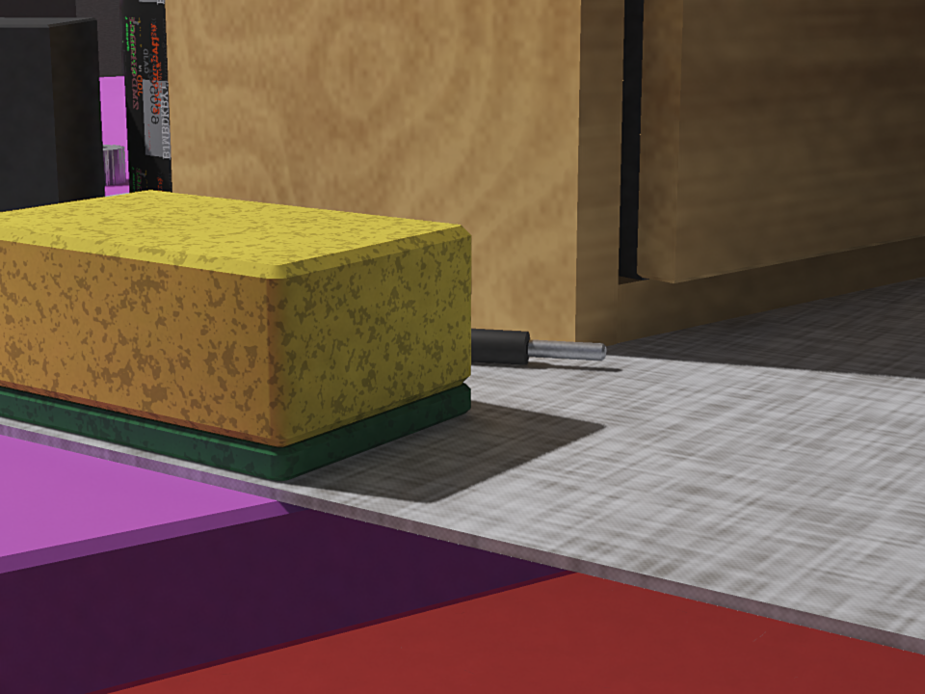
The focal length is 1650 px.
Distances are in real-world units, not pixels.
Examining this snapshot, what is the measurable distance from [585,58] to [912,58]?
4.49 inches

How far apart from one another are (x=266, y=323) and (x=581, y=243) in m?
0.118

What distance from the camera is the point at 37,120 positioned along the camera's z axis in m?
0.540

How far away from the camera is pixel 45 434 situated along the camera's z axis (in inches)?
12.65

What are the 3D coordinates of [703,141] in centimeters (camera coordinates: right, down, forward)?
(5.7, -4.8, 38.9)

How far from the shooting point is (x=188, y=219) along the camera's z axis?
33.5 centimetres

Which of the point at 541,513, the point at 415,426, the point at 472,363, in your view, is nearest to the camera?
the point at 541,513

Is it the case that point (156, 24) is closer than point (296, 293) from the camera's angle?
No

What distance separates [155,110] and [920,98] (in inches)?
9.90

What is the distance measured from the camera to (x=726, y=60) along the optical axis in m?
0.390

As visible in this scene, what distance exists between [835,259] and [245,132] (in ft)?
0.561

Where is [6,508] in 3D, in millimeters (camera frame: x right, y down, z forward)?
(-79, 28, 285)

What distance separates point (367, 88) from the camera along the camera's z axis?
1.416 ft

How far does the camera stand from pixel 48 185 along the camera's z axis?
54.5 centimetres

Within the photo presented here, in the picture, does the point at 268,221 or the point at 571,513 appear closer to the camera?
the point at 571,513

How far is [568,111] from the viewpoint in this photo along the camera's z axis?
1.241ft

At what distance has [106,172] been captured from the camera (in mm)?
694
